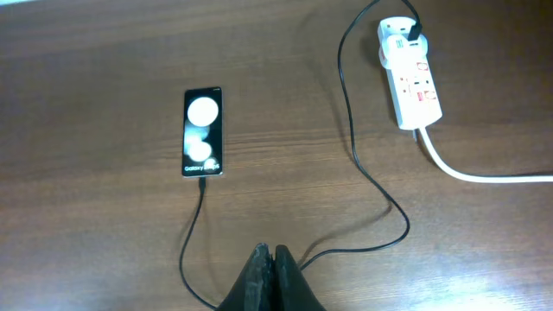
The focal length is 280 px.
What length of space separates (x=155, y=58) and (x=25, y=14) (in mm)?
350

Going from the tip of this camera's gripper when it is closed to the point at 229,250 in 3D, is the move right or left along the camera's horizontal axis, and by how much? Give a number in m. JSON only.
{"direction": "left", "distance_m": 0.069}

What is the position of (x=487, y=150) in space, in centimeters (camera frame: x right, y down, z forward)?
(34.3, -0.7, 44.6)

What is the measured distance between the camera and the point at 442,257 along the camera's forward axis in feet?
1.341

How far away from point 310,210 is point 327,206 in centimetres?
2.8

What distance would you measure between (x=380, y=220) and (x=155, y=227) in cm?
36.0

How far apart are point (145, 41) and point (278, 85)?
298 millimetres

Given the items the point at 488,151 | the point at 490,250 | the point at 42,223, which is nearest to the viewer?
the point at 490,250

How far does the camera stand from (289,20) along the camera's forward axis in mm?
556

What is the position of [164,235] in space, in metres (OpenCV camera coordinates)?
(-0.177, 0.131, 0.453)

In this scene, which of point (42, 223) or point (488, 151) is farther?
point (42, 223)

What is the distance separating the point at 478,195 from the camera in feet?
1.405

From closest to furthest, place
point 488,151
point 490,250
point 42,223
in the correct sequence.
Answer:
point 490,250 < point 488,151 < point 42,223

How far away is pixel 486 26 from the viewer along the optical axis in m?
0.511

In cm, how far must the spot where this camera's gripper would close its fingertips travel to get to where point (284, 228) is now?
35.4

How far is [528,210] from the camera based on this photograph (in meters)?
0.417

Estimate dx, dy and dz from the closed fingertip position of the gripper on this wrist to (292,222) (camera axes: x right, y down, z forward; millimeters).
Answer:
(29, 71, 346)

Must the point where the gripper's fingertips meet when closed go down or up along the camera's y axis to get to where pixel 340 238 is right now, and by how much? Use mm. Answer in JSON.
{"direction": "down", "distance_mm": 94}

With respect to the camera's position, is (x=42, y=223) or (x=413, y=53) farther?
(x=42, y=223)

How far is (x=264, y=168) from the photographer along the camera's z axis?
470 mm

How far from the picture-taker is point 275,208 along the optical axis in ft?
1.475

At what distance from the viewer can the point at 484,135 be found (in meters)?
0.453

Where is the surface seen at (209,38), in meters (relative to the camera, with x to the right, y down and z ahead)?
(-0.129, -0.233, 0.560)

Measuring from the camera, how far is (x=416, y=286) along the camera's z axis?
0.401m

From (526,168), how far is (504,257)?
143 mm

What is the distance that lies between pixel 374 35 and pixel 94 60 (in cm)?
56.1

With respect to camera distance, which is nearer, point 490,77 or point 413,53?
point 413,53
